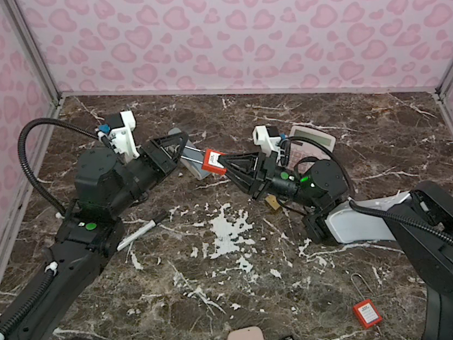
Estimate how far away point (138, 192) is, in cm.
67.2
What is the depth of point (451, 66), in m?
1.184
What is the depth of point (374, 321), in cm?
80.7
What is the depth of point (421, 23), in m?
1.090
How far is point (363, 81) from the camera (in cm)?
125.6
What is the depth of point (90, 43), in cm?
112.5
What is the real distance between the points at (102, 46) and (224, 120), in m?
0.399
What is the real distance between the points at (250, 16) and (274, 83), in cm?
25.4
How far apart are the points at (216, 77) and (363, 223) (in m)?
0.699
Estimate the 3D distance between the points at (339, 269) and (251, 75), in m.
0.600
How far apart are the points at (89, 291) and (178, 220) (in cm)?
24.0
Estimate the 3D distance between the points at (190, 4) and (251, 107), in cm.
34.2
